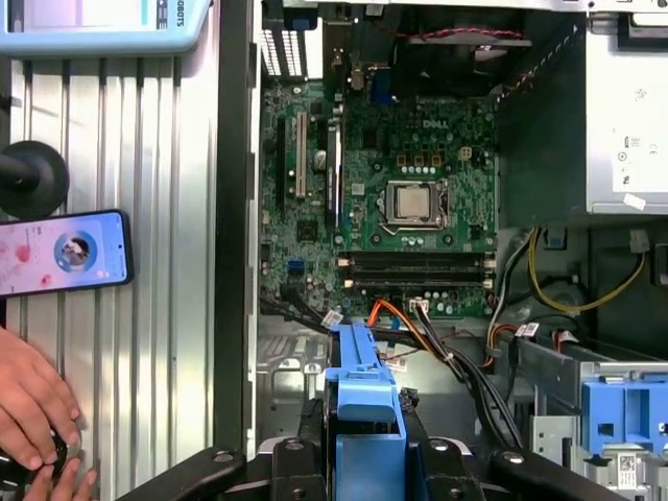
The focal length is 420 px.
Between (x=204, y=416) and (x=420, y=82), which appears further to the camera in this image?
(x=204, y=416)

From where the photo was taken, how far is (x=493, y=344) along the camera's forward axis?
40.7 cm

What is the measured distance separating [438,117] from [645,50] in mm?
179

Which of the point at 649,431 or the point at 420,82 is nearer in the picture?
the point at 649,431

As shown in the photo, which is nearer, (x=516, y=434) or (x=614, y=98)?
(x=614, y=98)

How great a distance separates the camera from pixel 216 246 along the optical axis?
269mm

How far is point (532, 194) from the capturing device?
14.53 inches

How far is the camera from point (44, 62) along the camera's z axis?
442 millimetres

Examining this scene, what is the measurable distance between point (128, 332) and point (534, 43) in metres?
0.47

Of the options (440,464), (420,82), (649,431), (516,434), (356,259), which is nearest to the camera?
(440,464)

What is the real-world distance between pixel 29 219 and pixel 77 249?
0.199 feet

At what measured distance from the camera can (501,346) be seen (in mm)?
412

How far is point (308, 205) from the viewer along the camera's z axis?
42.7 centimetres

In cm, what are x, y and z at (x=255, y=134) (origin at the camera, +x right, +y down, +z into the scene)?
(-5.2, -8.2, 27.9)

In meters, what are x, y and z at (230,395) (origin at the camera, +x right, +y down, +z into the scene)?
(-0.066, 0.090, 0.267)

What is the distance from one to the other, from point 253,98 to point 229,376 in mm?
185

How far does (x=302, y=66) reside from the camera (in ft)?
1.31

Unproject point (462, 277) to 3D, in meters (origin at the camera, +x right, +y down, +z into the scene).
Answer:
(0.133, 0.021, 0.423)

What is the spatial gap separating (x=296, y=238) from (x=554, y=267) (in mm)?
277

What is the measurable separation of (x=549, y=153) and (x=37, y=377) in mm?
519

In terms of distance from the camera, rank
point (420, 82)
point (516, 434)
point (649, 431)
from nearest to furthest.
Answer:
point (649, 431) → point (516, 434) → point (420, 82)

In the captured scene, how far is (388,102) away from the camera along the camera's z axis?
0.43 metres

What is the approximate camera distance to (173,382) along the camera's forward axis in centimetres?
44.0
